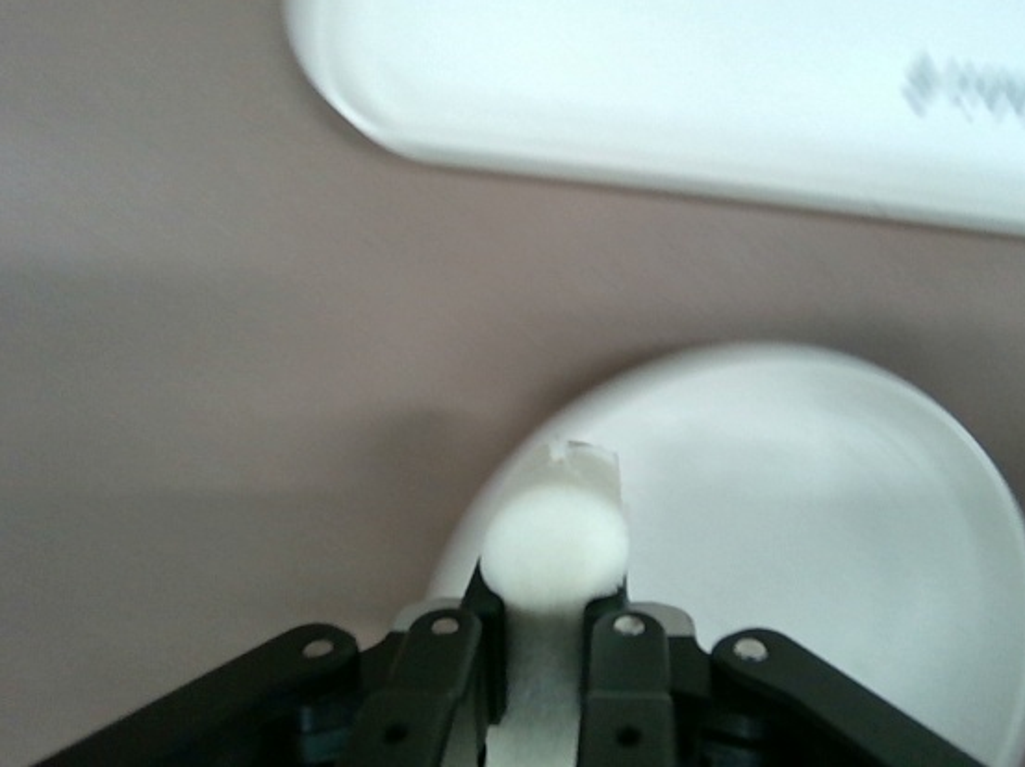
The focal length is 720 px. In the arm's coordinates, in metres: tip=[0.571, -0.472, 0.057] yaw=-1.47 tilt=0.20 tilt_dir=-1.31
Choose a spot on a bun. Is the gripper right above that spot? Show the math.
Bun: at (555, 545)
Where the gripper would land: (553, 601)
Error right in the image ≈ -0.004 m
Error up in the image ≈ 0.027 m
Image right, in the arm's axes = (cos(yaw), sin(yaw)) = (cos(-1.47), sin(-1.47)) = (0.101, -0.995)
Image up, in the arm's axes = (-sin(yaw), cos(yaw)) = (0.995, 0.101)
Move = error right * image right + error up * image up = -0.004 * (0.101, -0.995) + 0.027 * (0.995, 0.101) = (0.026, 0.007) m
New position = tip + move = (0.571, -0.472) + (0.026, 0.007) = (0.597, -0.465) m
Distance to move = sqrt(0.026^2 + 0.007^2) = 0.027 m
Lined up (within 0.02 m)? 0.027 >= 0.02, so no
